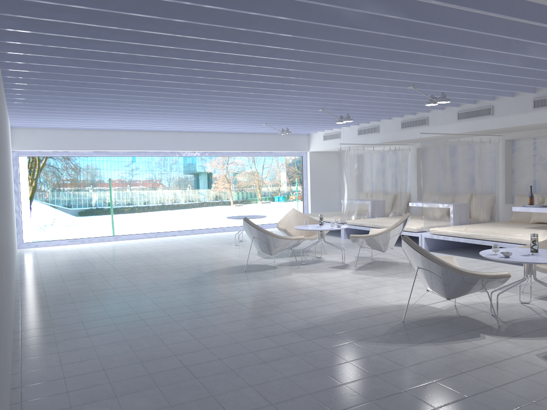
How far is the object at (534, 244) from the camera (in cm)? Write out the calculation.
Edge pixels: (534, 233), (534, 253)
Real size ≈ 17.8 cm
Apparent size = 253 - 233 = 20 px
Focal length ≈ 470 px
Distance from the camera = focal length * real size / apparent size = 470 * 17.8 / 20 = 418.3 cm
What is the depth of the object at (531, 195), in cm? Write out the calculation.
Edge pixels: (531, 185), (530, 205)
Real size ≈ 30.1 cm
Apparent size = sqrt((531 - 530)^2 + (205 - 185)^2) = 20 px
Distance from the camera = focal length * real size / apparent size = 470 * 30.1 / 20 = 707.4 cm
